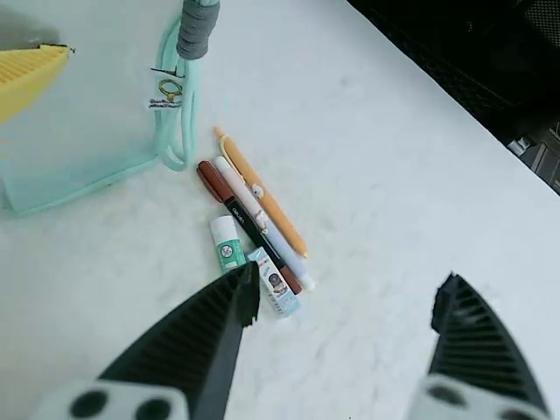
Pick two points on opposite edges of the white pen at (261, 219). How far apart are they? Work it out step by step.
Physical span: about 14.6 cm
Edges: (216, 157), (312, 289)
Span in pixels = sqrt((312 - 216)^2 + (289 - 157)^2) = 163 px
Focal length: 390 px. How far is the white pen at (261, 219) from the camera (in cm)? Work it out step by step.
Depth = focal length * physical span / span in pixels = 390 * 14.6 / 163 = 34.9 cm
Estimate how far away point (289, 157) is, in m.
0.384
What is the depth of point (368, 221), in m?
0.392
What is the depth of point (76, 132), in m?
0.324
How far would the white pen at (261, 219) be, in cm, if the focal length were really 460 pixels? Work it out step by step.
Depth = focal length * physical span / span in pixels = 460 * 14.6 / 163 = 41.2 cm
